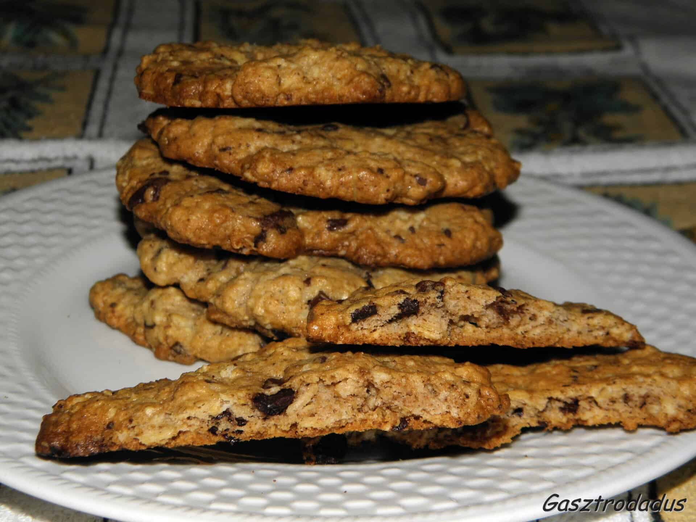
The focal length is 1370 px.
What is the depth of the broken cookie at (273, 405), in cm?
29.9
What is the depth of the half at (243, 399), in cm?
29.9
